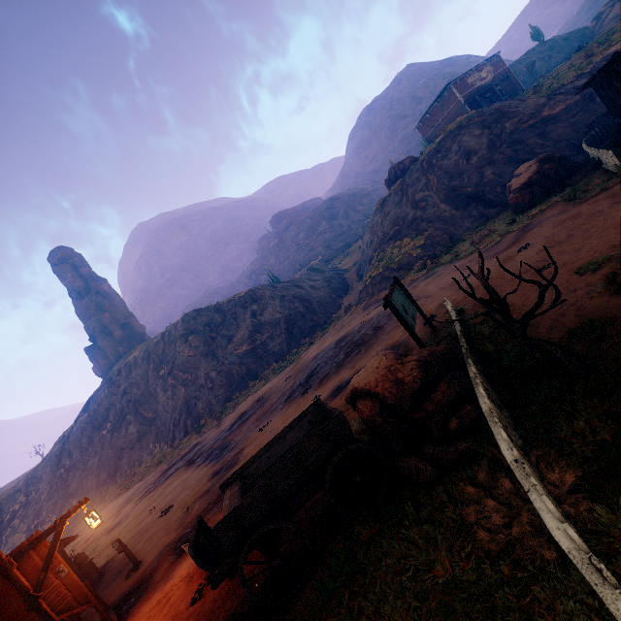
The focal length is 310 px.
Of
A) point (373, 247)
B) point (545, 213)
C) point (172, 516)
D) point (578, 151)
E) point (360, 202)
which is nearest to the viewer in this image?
point (172, 516)

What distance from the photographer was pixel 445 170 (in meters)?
28.0

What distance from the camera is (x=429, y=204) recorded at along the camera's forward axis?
27984mm

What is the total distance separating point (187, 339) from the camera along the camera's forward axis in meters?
42.1

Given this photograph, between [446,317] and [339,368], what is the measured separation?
596cm

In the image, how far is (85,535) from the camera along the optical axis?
885 inches

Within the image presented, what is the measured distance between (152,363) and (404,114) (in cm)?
7668

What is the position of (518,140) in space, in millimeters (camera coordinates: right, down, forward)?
(16297, -13334, 24312)

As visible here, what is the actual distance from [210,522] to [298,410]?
5103 millimetres

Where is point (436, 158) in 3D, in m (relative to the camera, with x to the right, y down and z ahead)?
(11.86, -14.33, 29.30)

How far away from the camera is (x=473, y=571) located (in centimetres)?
347

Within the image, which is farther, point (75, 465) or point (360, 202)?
point (360, 202)

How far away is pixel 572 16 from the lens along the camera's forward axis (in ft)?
244

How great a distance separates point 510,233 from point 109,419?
167 feet

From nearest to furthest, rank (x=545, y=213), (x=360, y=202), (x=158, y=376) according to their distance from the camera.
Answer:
(x=545, y=213)
(x=158, y=376)
(x=360, y=202)

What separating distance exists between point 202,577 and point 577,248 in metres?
12.9

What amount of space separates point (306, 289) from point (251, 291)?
7.18m

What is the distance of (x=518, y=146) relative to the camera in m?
24.2

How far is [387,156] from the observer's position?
252 feet

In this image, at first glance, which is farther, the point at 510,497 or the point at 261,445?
the point at 261,445

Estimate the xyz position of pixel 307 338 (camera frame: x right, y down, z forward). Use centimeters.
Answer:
(-36, 291, 3266)

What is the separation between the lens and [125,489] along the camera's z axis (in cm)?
2825

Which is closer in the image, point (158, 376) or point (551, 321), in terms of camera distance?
point (551, 321)
